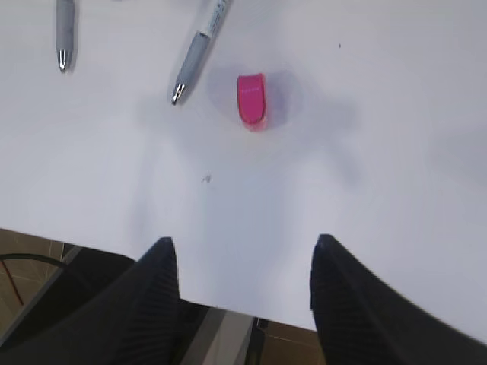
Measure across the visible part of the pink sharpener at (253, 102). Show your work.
Real span ≈ 1.9 cm
Endpoints: (238, 103), (266, 102)
Apparent span = sqrt((266 - 238)^2 + (103 - 102)^2) = 28 px
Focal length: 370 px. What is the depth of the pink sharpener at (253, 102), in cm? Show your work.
Depth = focal length * real span / apparent span = 370 * 1.9 / 28 = 25.1 cm
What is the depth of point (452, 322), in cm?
27.5
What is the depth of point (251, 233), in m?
0.291
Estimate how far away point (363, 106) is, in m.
0.276
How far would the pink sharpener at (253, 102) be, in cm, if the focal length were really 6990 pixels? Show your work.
Depth = focal length * real span / apparent span = 6990 * 1.9 / 28 = 474.3 cm
